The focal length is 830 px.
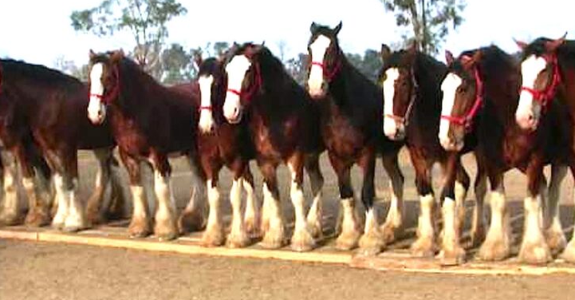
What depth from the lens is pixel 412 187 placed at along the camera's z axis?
16.6 meters

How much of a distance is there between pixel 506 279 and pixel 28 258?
18.5ft

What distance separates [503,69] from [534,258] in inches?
75.5

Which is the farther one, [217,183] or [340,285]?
[217,183]

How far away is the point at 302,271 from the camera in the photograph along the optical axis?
28.4 feet

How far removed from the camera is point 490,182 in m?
8.72

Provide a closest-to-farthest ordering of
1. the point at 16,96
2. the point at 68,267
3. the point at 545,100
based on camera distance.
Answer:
1. the point at 545,100
2. the point at 68,267
3. the point at 16,96

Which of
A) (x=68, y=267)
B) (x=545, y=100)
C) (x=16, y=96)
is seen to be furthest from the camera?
(x=16, y=96)

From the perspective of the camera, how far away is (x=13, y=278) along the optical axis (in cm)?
891

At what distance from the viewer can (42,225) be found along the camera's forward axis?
39.6 feet

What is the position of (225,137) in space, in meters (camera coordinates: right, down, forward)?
(-0.74, -0.15, 9.82)

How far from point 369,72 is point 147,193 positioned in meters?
45.6

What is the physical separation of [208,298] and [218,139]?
2.73 m

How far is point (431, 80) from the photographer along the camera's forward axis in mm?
8796

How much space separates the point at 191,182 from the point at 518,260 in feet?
34.1

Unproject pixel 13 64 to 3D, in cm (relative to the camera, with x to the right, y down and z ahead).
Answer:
(-383, -120, 1161)

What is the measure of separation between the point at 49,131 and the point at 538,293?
689 cm

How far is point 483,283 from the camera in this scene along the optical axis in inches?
304

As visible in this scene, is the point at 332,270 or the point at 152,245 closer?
the point at 332,270

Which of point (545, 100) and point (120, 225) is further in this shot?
point (120, 225)

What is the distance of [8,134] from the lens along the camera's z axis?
37.2 feet

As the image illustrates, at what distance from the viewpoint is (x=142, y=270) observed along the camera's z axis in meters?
9.06

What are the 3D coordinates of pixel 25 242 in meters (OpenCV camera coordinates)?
(-3.52, 1.25, 11.11)
